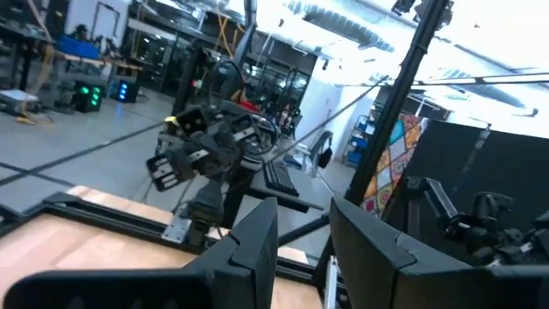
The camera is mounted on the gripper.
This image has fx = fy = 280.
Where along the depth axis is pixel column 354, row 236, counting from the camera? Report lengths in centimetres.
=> 8cm
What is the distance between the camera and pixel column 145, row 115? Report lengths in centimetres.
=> 530cm
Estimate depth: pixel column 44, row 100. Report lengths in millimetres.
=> 3843mm
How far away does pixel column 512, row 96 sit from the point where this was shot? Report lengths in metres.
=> 4.05m
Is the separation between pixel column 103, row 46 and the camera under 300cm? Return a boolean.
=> false
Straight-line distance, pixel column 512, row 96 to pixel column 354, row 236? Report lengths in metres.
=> 5.33m
